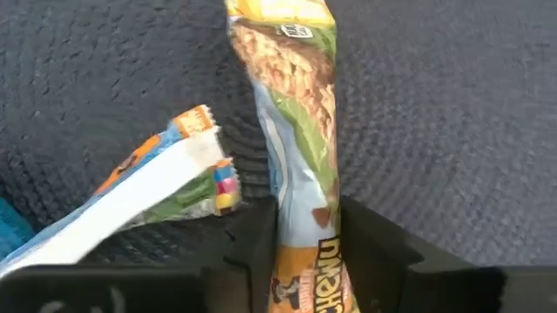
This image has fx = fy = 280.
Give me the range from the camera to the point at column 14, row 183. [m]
0.109 metres
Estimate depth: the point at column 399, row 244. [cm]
6.8 centimetres
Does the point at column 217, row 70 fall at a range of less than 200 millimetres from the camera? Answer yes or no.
yes
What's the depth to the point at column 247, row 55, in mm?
91 millimetres
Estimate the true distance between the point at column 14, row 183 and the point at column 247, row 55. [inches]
4.1 inches
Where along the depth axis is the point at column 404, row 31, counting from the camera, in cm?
12.1 centimetres
